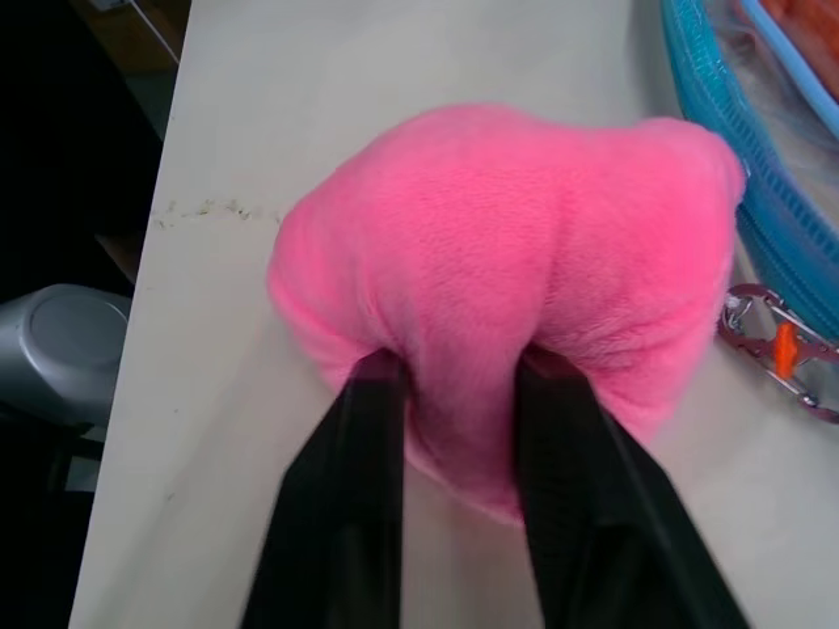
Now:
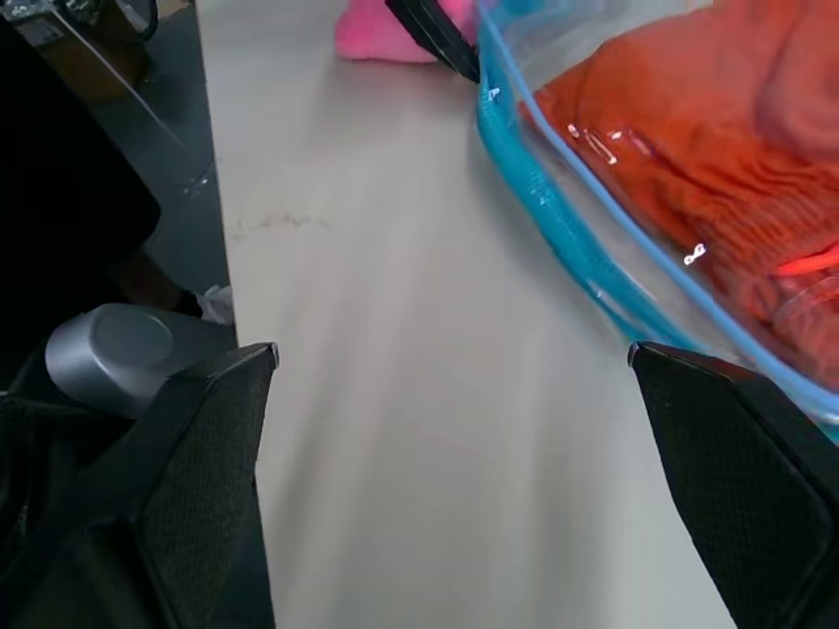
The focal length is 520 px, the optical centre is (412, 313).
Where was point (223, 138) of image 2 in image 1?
[182, 94]
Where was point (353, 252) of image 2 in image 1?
hidden
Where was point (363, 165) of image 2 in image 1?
[346, 142]
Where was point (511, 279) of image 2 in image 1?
hidden
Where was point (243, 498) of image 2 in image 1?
on the gripper
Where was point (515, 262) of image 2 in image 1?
hidden
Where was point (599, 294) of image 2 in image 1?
moved
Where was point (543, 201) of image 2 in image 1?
moved
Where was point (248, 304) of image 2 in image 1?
[148, 323]
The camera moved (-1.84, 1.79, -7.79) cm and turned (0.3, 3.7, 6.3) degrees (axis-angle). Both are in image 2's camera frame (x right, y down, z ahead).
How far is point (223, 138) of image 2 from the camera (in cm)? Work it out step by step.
Match in image 1: (182, 94)
Lens distortion: small
Without the rotation = (182, 94) rotated by (-0.3, -3.7, -6.3) degrees = (118, 119)
Parallax in x = 118 - 223 = -105 px
Pixels from centre = 118 - 412 = -294 px
Depth = (focal length * move right - pixels from centre * move ahead) / parallax = (520 * (-1.84) - (-294) * (-7.79)) / (-105) = (-956.8 - 2290.26) / (-105) = -3247.06 / (-105) = 30.9 cm
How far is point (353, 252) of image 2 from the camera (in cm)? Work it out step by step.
Match in image 1: hidden, so can't triangulate
Depth ~ 23.9 cm
